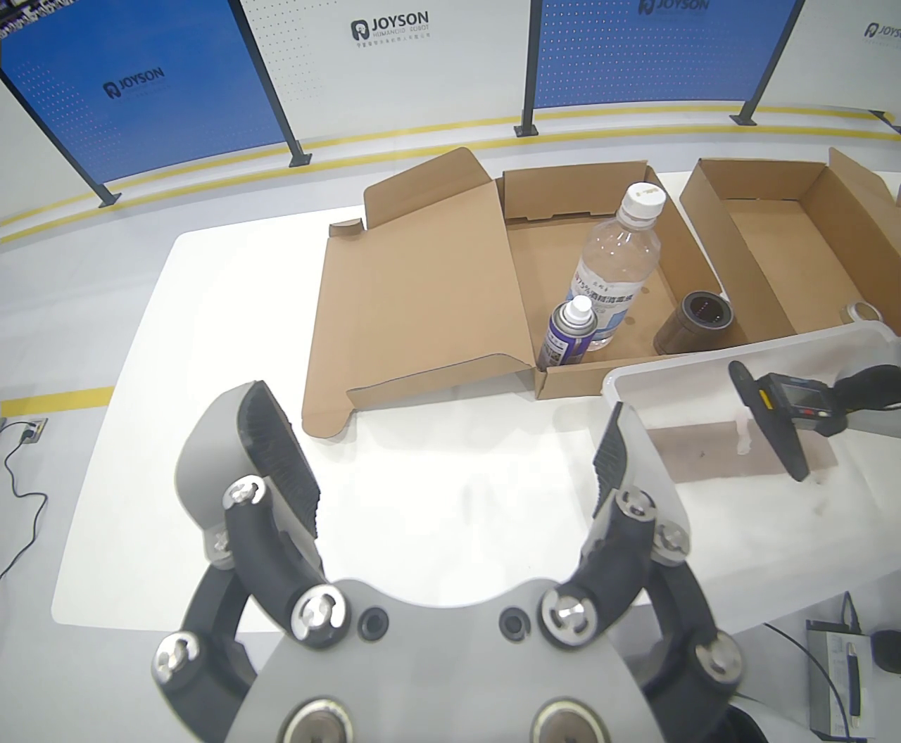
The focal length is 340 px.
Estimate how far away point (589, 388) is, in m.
0.36
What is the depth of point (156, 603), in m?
0.32
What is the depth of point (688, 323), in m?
0.34
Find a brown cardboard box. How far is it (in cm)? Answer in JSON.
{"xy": [799, 240], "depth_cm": 45.5}
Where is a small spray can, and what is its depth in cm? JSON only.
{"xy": [574, 321], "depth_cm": 30.3}
